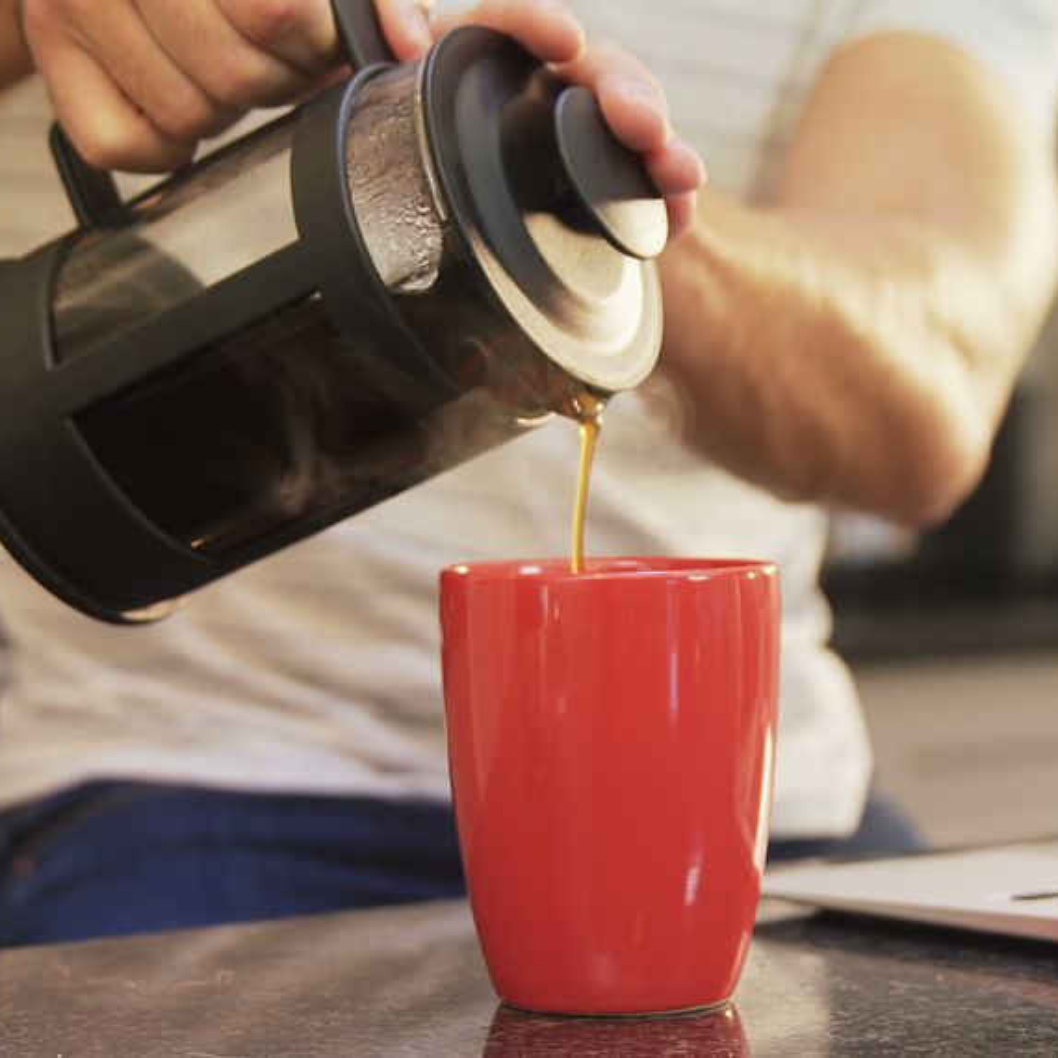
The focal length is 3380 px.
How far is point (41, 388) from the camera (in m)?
0.91
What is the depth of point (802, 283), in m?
1.15
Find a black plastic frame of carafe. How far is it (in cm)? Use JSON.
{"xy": [39, 411], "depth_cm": 90.8}
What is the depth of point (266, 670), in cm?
127.3
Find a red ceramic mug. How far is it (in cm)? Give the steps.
Position in the image: (611, 773)
Edges: (606, 559), (615, 1012)
Size in pixels = sqrt((615 - 606)^2 + (1012 - 559)^2) = 453 px
Real size ≈ 11.4 cm
Depth = focal length * real size / size in pixels = 3380 * 11.4 / 453 = 85.1 cm
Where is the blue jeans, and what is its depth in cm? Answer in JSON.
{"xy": [240, 862], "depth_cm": 123.0}
